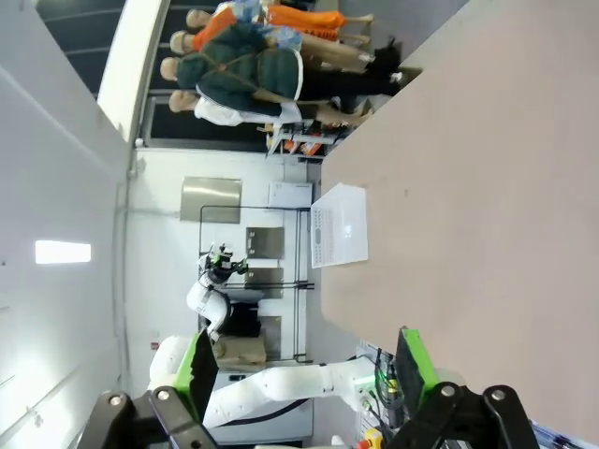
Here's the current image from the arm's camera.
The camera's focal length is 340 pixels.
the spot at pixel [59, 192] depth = 7 ft
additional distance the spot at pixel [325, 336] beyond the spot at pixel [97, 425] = 11 ft
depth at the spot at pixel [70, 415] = 7 ft
